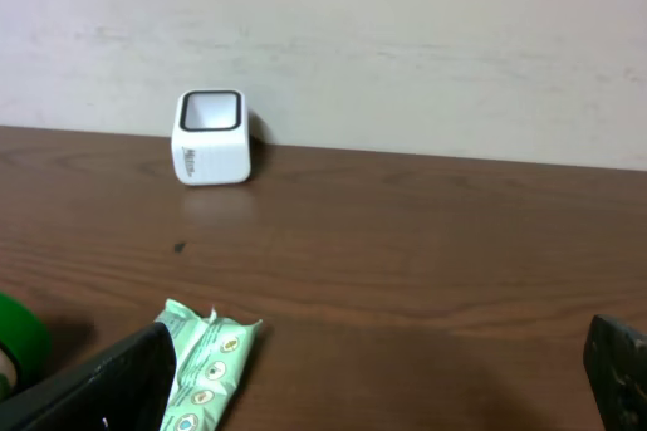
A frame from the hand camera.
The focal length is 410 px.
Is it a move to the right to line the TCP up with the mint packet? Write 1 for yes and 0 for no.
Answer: 0
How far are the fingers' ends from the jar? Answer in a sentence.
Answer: The separation between the fingertips and the jar measures 10.2 inches.
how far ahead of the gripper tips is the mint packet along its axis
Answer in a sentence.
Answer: The fingertips would come level with the mint packet after a forward move of 5.3 inches.
